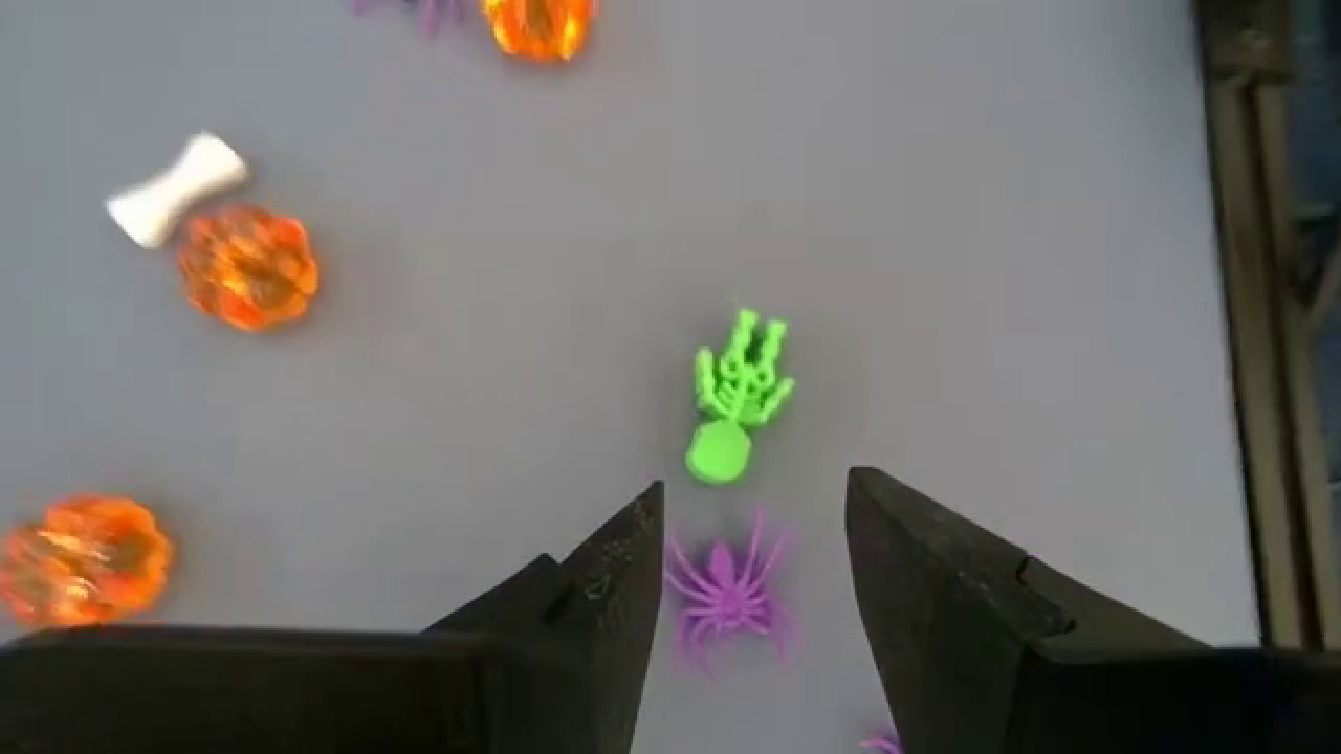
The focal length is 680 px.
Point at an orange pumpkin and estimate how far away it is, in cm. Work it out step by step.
Pixel: (244, 258)
Opposite edges: (187, 284), (310, 250)
Span in pixels = √((310 - 187)² + (284 - 250)²) = 128 px
Actual span ≈ 2.3 cm
Distance from the camera = focal length × actual span / span in pixels = 680 × 2.3 / 128 = 12.2 cm
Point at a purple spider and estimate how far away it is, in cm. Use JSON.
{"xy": [728, 608], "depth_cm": 13.4}
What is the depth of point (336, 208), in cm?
13.7
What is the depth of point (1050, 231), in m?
0.16
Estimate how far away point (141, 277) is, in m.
0.13
